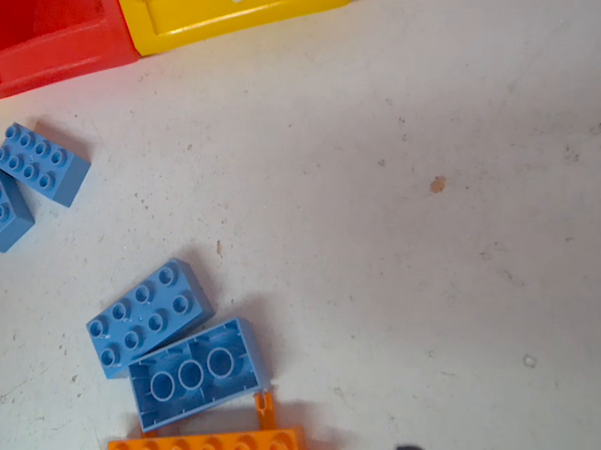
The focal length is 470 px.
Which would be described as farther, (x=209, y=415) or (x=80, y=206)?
(x=80, y=206)

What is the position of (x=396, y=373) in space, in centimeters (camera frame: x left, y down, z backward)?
(-3.9, 6.2, -23.5)

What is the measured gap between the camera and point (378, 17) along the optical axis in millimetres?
280

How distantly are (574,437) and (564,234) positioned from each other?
7.5cm

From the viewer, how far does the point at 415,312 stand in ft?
0.79

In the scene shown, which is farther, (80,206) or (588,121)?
(80,206)

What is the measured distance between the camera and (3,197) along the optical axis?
0.27 metres

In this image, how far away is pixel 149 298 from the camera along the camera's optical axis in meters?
0.24

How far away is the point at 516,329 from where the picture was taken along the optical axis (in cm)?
23.3

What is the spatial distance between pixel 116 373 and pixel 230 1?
0.649ft

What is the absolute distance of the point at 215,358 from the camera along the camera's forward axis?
0.23 m

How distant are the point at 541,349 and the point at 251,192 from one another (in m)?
0.14

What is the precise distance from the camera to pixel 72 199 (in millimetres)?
284

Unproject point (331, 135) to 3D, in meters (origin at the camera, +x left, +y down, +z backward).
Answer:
(-0.014, -0.046, -0.268)

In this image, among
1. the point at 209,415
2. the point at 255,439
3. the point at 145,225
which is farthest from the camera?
the point at 145,225

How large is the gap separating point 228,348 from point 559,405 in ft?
0.44

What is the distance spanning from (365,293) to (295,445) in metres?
0.07

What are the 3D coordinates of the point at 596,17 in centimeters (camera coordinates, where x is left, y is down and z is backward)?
(-13.0, -9.1, -26.1)

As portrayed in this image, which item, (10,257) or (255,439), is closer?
(255,439)

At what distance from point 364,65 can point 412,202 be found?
0.08 m

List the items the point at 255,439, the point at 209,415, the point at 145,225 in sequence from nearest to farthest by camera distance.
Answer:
the point at 255,439, the point at 209,415, the point at 145,225

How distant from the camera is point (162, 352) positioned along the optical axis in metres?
0.23

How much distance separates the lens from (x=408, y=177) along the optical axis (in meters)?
0.26
